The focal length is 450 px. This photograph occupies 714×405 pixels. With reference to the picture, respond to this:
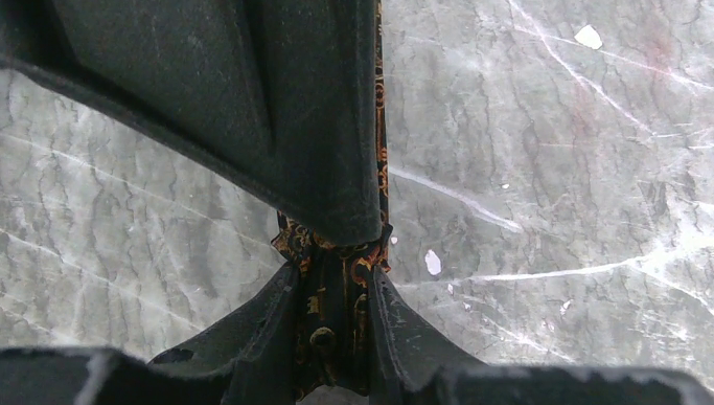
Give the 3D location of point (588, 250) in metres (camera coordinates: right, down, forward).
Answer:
(0.080, 0.017, 0.154)

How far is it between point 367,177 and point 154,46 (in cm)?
4.9

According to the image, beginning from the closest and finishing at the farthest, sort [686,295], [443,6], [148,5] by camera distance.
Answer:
[148,5] → [686,295] → [443,6]

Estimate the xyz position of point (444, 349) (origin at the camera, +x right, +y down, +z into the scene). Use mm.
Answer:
(16, 26, 80)

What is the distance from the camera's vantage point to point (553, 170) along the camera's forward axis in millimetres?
162

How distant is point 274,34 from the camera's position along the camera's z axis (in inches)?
3.27

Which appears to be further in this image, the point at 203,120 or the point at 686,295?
the point at 686,295

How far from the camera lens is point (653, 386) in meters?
0.03

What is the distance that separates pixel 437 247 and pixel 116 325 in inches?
4.51

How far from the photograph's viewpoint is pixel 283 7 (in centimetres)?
8.1

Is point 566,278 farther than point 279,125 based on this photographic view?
Yes

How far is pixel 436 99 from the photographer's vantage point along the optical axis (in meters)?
0.17

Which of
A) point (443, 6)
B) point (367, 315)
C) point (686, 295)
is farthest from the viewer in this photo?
point (443, 6)

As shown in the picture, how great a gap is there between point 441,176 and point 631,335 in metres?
0.08

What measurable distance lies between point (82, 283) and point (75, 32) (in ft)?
0.36

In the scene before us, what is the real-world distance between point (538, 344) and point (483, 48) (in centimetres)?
11.0

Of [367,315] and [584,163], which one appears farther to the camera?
[584,163]

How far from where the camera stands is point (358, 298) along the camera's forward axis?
4.92 inches

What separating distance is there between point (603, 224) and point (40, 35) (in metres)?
0.17

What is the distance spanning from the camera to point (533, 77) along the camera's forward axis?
171mm

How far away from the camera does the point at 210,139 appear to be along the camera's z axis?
0.09m

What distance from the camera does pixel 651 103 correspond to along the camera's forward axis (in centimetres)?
16.7

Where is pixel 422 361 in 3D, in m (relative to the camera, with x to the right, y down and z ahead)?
(0.011, 0.026, 0.072)
